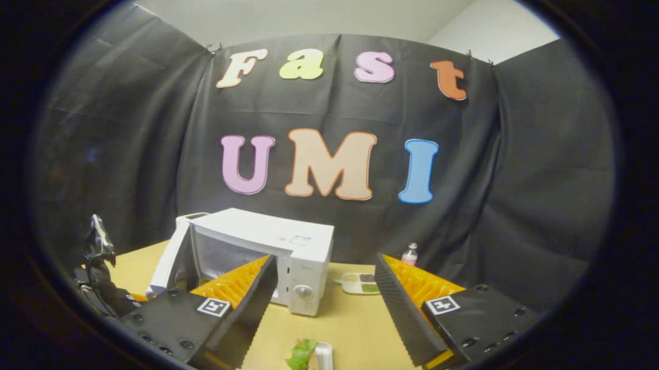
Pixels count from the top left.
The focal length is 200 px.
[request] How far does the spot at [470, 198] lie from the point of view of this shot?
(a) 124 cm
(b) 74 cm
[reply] (b)
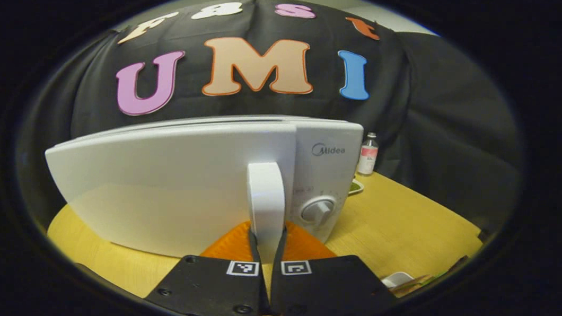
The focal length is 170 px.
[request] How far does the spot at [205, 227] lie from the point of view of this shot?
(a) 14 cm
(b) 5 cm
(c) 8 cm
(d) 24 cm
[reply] (a)
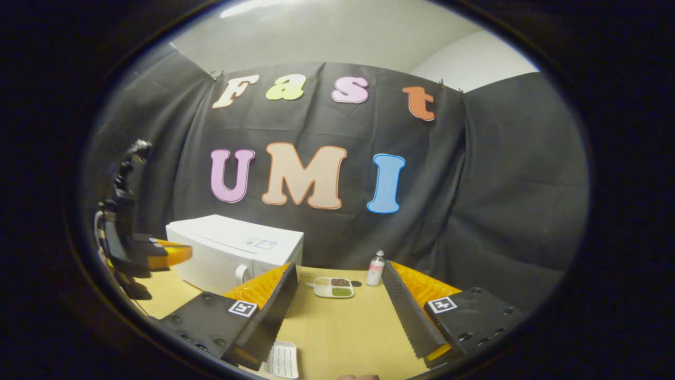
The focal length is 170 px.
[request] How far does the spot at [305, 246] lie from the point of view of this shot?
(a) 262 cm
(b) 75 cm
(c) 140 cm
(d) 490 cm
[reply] (b)
